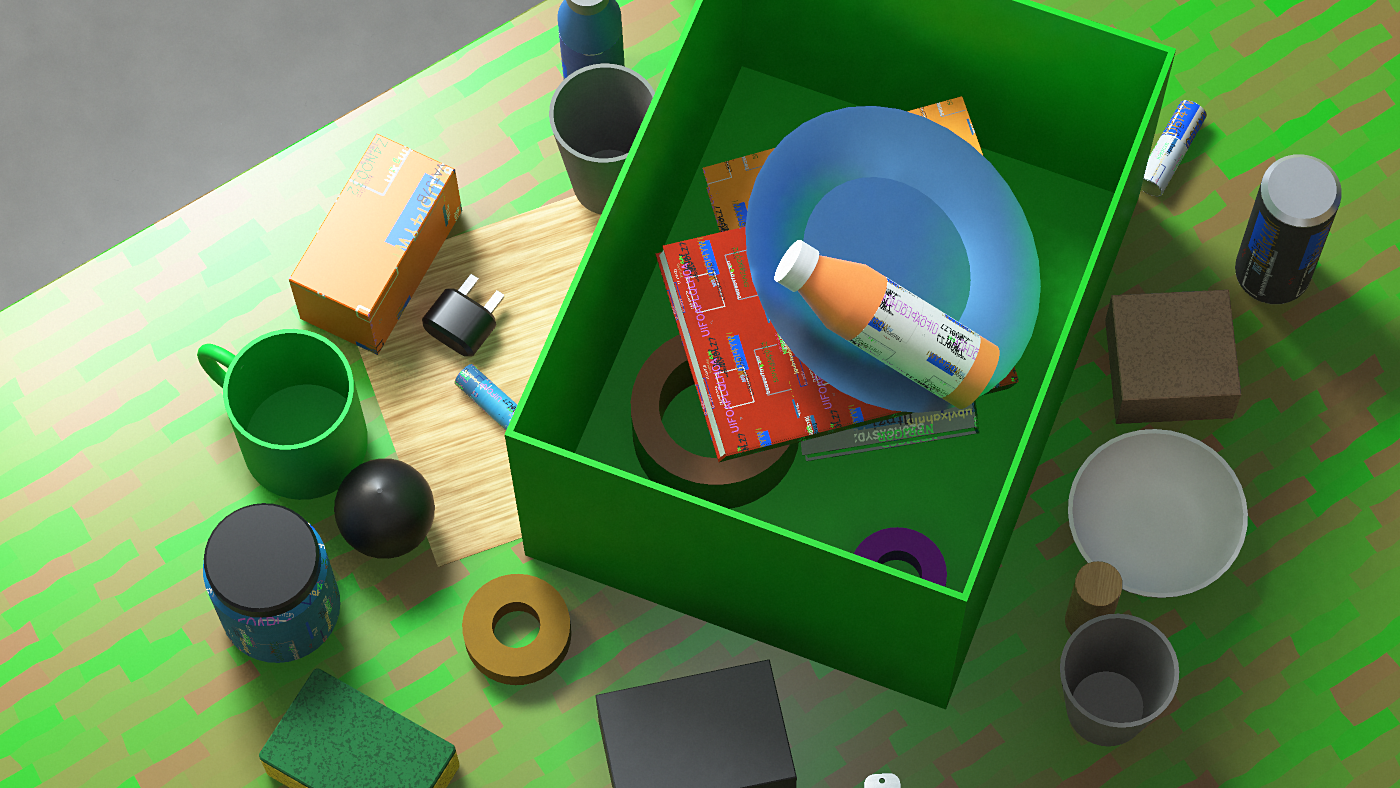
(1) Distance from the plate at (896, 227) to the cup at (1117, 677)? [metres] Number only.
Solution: 0.33
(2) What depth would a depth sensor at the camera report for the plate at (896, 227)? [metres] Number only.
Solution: 2.21
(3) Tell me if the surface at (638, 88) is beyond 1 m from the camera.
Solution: yes
